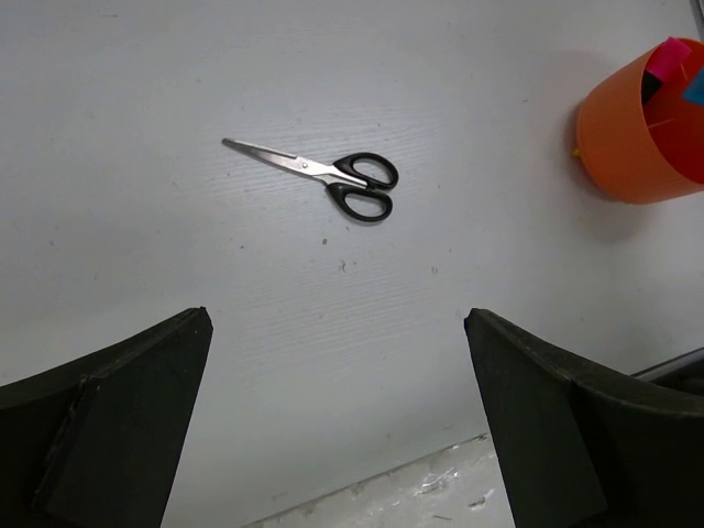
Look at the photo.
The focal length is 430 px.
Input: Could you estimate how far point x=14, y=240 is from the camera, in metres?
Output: 0.308 m
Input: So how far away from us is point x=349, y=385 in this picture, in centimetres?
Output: 36.9 cm
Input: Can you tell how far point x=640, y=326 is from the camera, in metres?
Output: 0.474 m
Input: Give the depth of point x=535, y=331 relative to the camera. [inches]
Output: 17.0 in
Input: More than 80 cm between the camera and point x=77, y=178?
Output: no
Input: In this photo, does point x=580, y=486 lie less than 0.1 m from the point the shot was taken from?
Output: yes
